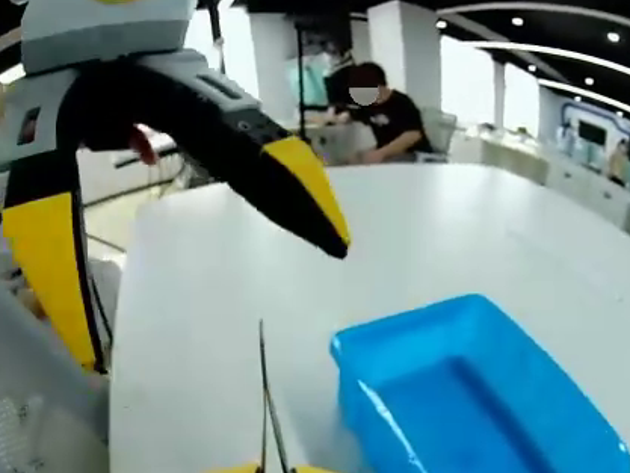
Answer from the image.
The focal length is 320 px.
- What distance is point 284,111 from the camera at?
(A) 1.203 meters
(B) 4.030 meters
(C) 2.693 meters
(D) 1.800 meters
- B
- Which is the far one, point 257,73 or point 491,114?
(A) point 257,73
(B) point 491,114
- B
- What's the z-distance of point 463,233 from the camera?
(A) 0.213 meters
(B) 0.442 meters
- B
